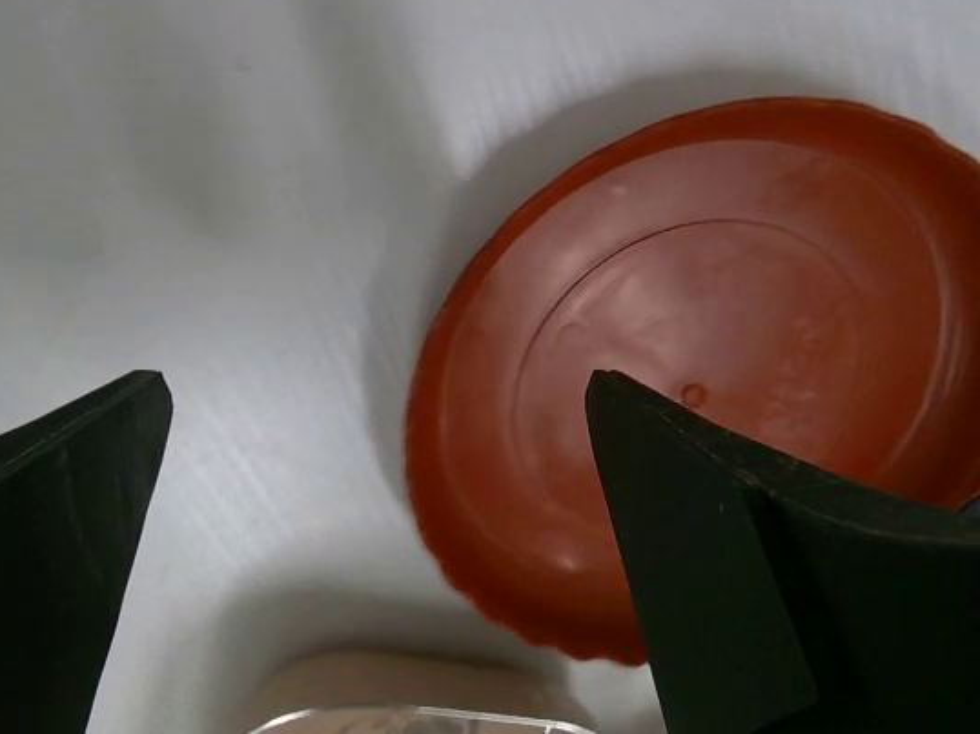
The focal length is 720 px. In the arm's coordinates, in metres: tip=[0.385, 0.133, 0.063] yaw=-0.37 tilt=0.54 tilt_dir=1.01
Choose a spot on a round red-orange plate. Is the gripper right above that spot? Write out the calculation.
Round red-orange plate: at (767, 259)
Going straight down, the gripper lands at: (363, 314)
Offset right in the image ~ 0.108 m
Offset up in the image ~ 0.012 m
Image right, in the arm's axes = (cos(yaw), sin(yaw)) = (cos(-0.37), sin(-0.37)) = (0.932, -0.362)
Image up, in the arm's axes = (-sin(yaw), cos(yaw)) = (0.362, 0.932)
Move = offset right * image right + offset up * image up = 0.108 * (0.932, -0.362) + 0.012 * (0.362, 0.932) = (0.105, -0.028) m
Goal = tip + move = (0.385, 0.133) + (0.105, -0.028) = (0.490, 0.105) m
Length of the move = sqrt(0.105**2 + (-0.028)**2) = 0.109 m
Lined up (within 0.02 m)? 0.109 >= 0.02, so no
